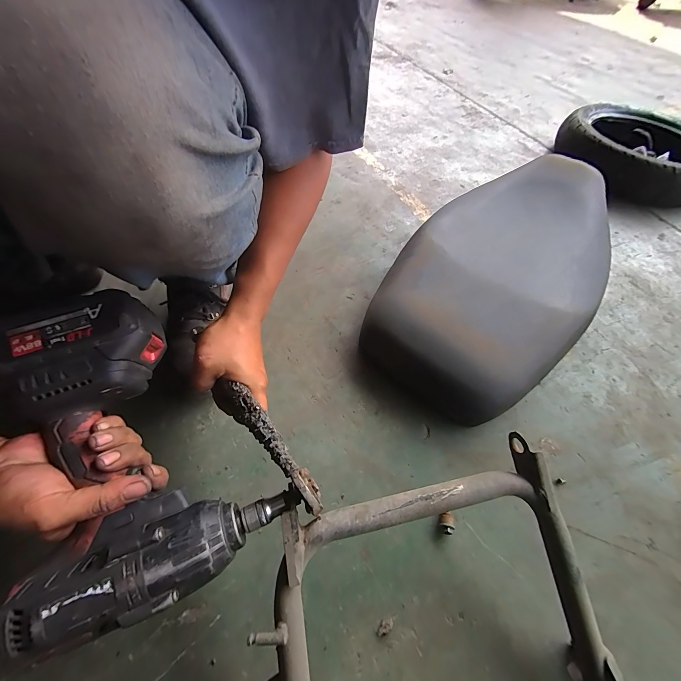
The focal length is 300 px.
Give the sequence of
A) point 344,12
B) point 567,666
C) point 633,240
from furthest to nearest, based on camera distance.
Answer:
point 633,240, point 567,666, point 344,12

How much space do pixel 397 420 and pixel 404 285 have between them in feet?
0.70

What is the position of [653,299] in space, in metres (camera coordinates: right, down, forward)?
(0.636, -0.083, 0.606)

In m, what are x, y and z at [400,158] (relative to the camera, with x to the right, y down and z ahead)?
(0.173, -0.528, 0.865)

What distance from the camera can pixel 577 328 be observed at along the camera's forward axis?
1.541 feet

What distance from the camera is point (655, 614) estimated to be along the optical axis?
34.1 centimetres

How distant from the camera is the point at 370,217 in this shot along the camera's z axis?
70.4cm

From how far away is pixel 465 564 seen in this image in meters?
0.36

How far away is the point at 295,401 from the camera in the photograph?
460 mm

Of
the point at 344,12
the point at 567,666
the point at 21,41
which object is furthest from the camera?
the point at 567,666

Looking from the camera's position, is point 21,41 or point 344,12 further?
point 344,12

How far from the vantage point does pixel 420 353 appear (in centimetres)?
45.4

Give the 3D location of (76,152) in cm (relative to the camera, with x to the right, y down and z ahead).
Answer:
(-9.8, -7.0, 11.0)

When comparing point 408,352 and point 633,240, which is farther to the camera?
point 633,240

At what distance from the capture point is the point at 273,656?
1.008ft

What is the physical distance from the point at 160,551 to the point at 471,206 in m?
0.70

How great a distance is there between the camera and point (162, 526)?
0.23m

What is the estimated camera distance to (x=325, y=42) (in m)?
0.22

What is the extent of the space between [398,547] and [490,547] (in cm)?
11.5

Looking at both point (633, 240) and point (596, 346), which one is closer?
point (596, 346)

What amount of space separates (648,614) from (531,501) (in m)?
0.22

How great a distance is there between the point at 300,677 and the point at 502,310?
0.48 m

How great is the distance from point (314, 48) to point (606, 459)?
1.958 feet
